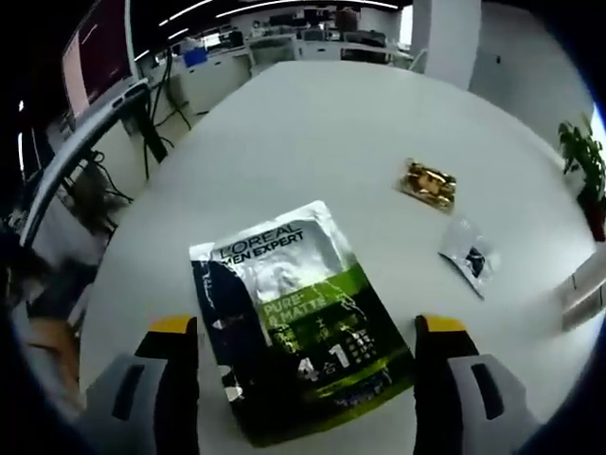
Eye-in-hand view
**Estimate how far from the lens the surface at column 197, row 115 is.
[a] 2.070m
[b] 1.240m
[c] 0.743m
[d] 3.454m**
[a] 2.070m

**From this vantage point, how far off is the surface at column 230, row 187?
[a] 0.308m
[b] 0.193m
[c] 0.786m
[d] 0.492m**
[b] 0.193m

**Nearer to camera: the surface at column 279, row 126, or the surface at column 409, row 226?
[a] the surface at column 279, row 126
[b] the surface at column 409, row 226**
[b] the surface at column 409, row 226

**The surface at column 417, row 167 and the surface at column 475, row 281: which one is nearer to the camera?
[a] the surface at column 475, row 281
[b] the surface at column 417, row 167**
[a] the surface at column 475, row 281

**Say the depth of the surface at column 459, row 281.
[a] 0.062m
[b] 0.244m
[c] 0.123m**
[c] 0.123m

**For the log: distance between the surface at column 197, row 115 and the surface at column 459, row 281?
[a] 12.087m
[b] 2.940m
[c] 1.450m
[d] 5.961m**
[b] 2.940m

